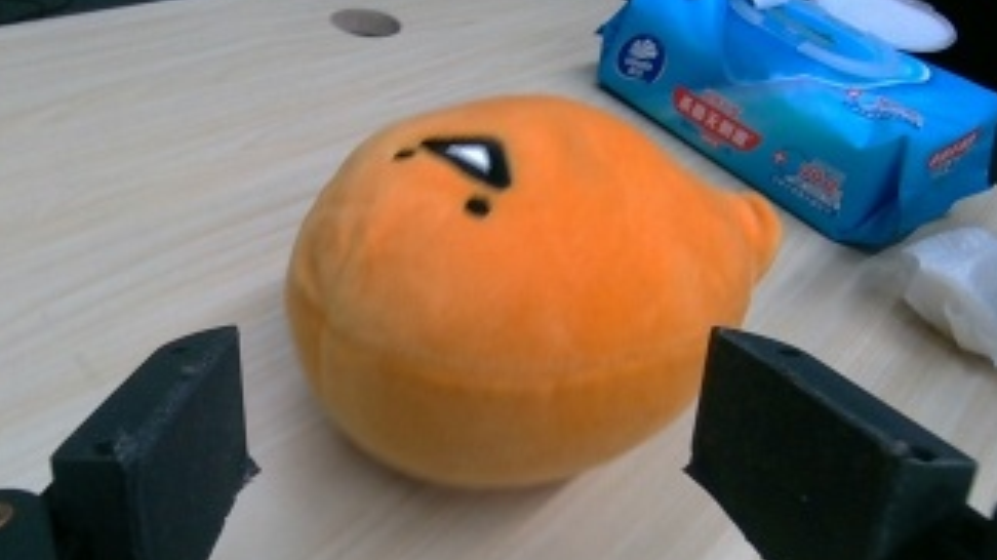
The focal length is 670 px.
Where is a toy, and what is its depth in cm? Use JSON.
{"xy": [521, 284], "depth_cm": 15.0}
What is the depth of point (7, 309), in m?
0.246
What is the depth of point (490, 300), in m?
0.149
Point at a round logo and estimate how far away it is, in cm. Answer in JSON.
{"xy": [641, 56], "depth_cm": 40.3}
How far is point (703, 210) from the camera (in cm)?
18.0
